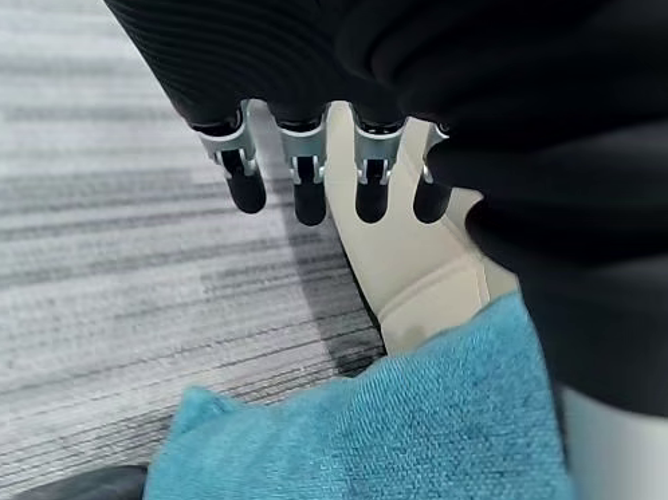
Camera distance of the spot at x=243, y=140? Around 14.5 centimetres
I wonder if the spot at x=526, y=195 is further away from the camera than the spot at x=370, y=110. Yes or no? No
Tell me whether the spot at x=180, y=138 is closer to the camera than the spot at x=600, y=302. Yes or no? No
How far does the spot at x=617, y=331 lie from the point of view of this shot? Around 5.5 centimetres
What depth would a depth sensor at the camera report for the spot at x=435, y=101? Around 6.5 centimetres
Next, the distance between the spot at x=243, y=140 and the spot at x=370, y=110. Around 4.4 centimetres
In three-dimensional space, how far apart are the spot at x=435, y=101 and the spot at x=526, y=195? Around 2.0 centimetres
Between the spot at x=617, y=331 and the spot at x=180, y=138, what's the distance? Around 62.5 centimetres
